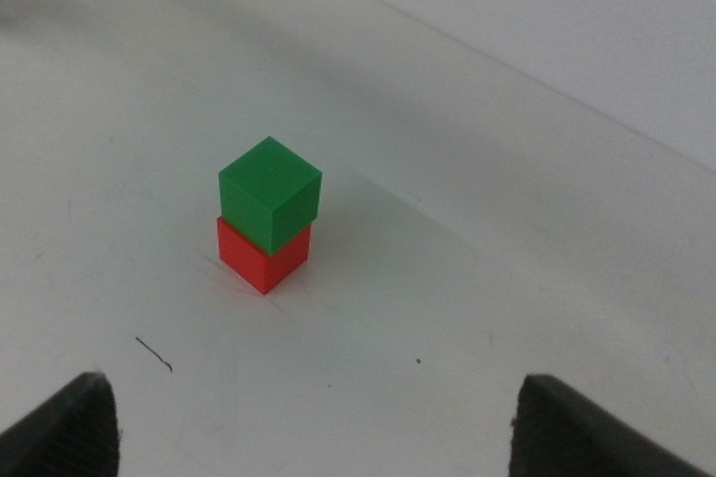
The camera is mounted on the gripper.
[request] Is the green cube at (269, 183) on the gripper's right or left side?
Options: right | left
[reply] left
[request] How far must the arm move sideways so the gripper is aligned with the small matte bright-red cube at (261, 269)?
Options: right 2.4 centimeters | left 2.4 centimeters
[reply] left 2.4 centimeters
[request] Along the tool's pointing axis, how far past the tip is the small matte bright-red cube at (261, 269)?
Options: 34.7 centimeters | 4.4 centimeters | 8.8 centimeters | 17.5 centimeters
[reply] 34.7 centimeters
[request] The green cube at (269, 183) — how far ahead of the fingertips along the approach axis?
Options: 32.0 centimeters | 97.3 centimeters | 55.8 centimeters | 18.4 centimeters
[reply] 32.0 centimeters
